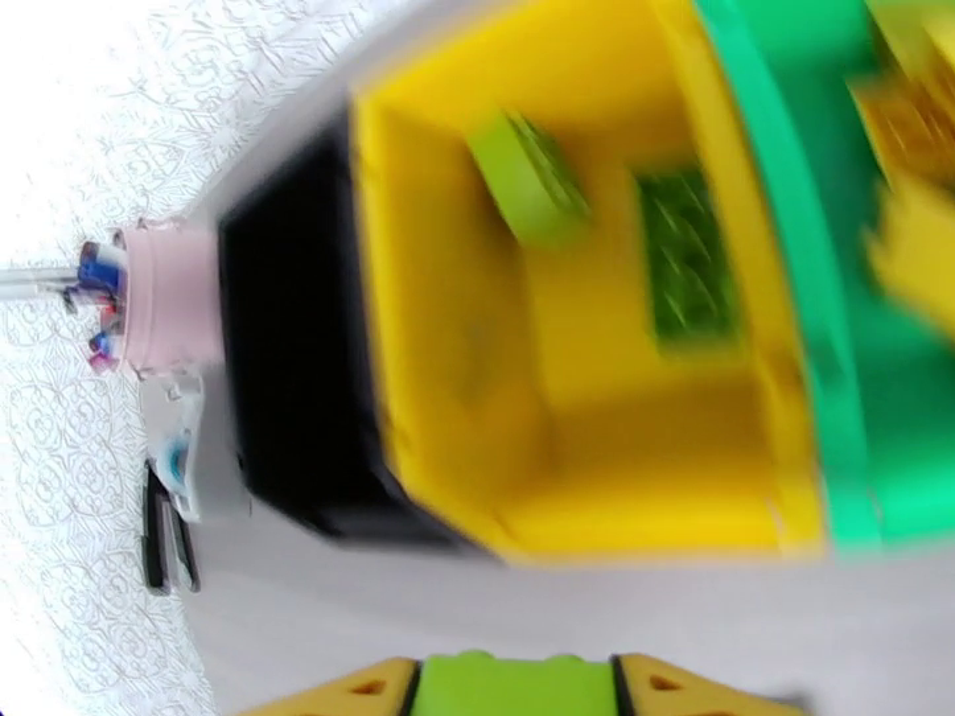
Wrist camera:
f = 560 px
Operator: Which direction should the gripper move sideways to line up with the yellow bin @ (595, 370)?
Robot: right
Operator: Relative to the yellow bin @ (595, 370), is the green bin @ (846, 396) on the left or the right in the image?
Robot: right
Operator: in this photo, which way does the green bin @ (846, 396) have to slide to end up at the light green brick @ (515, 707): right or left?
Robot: left
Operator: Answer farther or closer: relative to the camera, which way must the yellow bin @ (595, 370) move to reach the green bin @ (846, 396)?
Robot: closer
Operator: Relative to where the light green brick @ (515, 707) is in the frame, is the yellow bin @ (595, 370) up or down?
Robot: up
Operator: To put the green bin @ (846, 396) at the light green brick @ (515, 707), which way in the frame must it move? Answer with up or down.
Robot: down
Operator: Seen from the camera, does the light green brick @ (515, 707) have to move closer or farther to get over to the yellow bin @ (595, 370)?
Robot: farther
